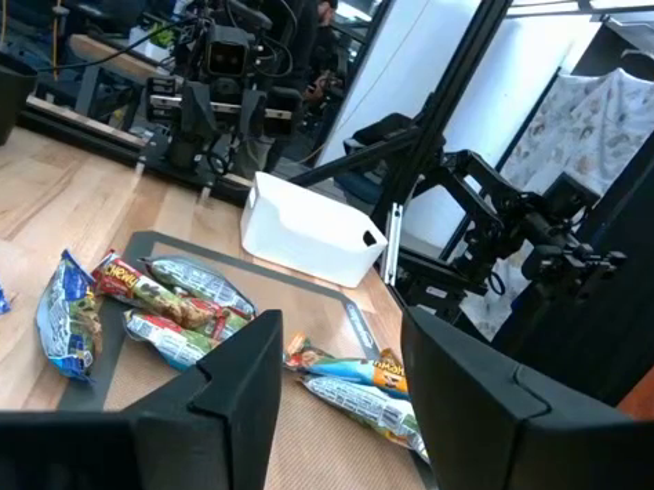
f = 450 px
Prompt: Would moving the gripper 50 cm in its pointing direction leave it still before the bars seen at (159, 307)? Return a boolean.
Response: false

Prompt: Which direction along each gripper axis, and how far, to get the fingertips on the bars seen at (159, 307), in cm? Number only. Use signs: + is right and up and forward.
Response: [-13.0, -11.0, 23.0]

